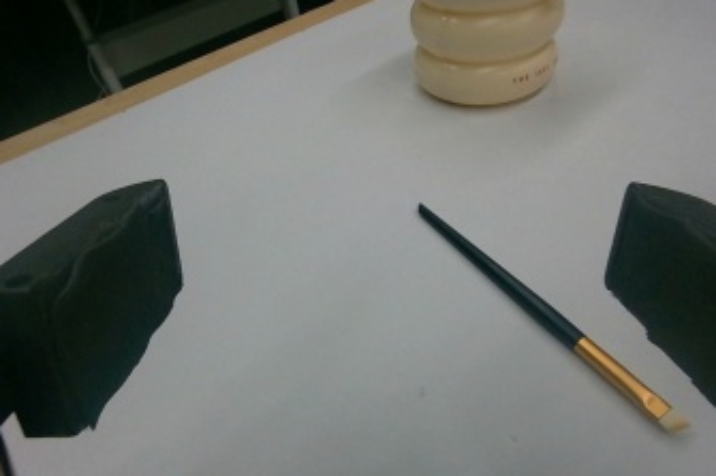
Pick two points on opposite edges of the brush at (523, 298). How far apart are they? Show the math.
True size: about 14.5 cm
Opposite edges: (420, 212), (681, 429)
Size in pixels = sqrt((681 - 420)^2 + (429 - 212)^2) = 339 px
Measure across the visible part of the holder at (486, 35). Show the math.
True size: about 9.2 cm
Opposite edges: (413, 35), (554, 35)
Size in pixels = 554 - 413 = 141 px
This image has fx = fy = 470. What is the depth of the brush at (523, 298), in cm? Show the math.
Distance = focal length * true size / size in pixels = 470 * 14.5 / 339 = 20.1 cm
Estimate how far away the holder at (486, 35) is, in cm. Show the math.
Distance = focal length * true size / size in pixels = 470 * 9.2 / 141 = 30.7 cm
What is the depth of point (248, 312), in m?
0.22
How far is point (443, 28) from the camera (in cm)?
30.0
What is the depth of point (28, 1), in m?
1.48
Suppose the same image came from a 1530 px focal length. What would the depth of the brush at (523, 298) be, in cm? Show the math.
Distance = focal length * true size / size in pixels = 1530 * 14.5 / 339 = 65.4 cm
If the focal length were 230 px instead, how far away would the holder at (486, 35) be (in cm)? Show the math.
Distance = focal length * true size / size in pixels = 230 * 9.2 / 141 = 15.0 cm
